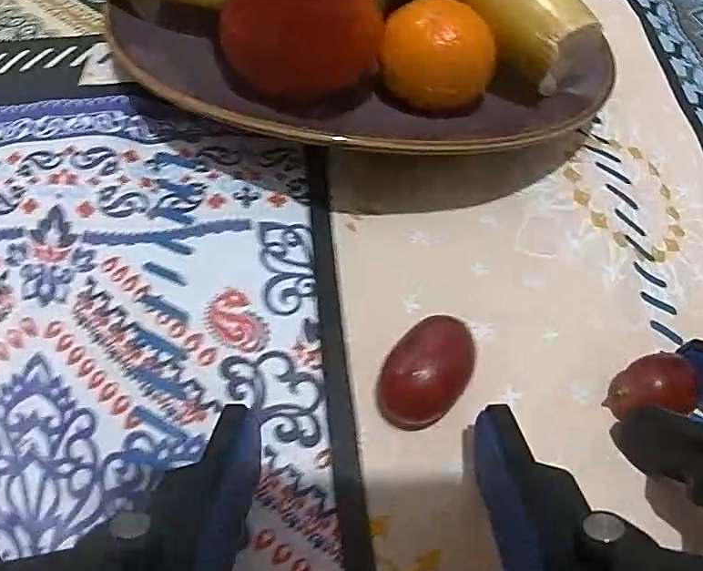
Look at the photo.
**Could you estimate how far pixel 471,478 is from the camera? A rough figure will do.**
About 128 millimeters

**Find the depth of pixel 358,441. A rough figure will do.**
About 131 millimeters

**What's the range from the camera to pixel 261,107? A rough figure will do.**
About 156 millimeters

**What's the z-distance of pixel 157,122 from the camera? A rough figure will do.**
About 168 millimeters

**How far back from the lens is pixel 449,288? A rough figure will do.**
About 153 millimeters

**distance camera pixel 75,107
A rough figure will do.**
About 165 millimeters

